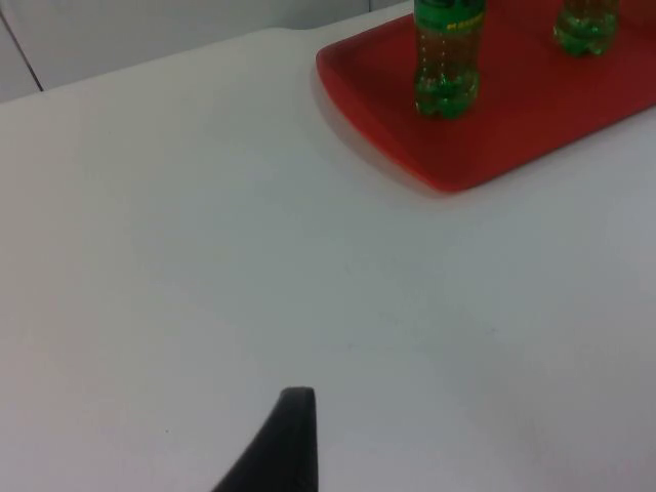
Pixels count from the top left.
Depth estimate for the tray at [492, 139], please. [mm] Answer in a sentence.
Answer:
The tray at [492, 139] lies at roughly 584 millimetres from the camera.
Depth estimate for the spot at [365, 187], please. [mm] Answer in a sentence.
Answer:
The spot at [365, 187] lies at roughly 565 millimetres from the camera.
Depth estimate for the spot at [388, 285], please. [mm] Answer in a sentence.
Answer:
The spot at [388, 285] lies at roughly 493 millimetres from the camera.
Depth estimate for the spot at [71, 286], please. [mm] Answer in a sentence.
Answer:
The spot at [71, 286] lies at roughly 519 millimetres from the camera.
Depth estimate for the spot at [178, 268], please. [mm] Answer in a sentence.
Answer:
The spot at [178, 268] lies at roughly 523 millimetres from the camera.
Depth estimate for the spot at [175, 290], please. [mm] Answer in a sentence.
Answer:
The spot at [175, 290] lies at roughly 507 millimetres from the camera.
